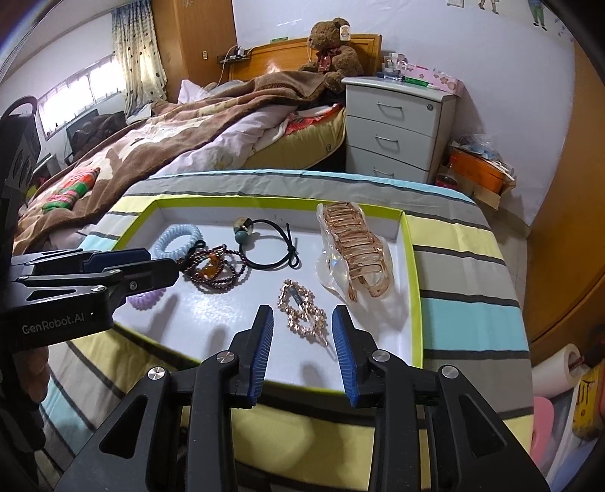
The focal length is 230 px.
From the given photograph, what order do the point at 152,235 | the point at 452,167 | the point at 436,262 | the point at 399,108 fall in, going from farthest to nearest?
the point at 452,167, the point at 399,108, the point at 152,235, the point at 436,262

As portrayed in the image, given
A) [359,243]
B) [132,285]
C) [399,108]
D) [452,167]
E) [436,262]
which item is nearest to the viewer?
[132,285]

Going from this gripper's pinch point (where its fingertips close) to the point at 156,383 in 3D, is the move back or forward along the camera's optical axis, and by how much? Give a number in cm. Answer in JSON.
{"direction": "back", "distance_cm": 7.2}

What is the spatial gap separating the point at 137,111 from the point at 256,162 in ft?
7.150

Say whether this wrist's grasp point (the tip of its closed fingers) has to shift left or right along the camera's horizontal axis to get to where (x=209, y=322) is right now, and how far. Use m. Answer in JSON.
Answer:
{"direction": "left", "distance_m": 0.070}

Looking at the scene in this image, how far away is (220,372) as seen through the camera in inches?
2.67

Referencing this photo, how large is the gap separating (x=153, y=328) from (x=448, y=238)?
0.288 m

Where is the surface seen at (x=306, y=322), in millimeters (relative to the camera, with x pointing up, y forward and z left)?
(-48, 159, -4)

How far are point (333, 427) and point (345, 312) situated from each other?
0.247 feet

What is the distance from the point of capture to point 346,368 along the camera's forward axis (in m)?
0.080

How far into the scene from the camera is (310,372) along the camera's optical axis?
13.6cm

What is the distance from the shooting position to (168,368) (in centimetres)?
13.9

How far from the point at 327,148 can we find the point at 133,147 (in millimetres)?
815

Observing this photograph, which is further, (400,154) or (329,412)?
(400,154)

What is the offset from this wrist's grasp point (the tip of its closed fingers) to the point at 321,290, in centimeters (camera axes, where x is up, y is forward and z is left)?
(0.9, 4.7, -1.5)

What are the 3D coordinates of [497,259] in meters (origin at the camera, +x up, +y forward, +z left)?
(-0.005, 0.180, -0.207)

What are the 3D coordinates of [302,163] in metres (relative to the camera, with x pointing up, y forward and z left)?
(0.347, 0.843, -0.006)

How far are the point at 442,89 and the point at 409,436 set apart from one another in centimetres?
114.4

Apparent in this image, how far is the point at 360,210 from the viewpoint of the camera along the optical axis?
17.0cm

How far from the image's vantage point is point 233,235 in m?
0.225

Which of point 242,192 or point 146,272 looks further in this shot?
point 242,192

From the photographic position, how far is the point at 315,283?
18.1cm

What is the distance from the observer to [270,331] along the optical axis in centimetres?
10.7

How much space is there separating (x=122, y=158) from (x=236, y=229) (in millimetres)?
894

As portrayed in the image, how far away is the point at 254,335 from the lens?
3.60 inches

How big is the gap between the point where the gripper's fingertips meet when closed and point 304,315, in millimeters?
31

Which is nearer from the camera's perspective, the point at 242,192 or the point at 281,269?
the point at 281,269
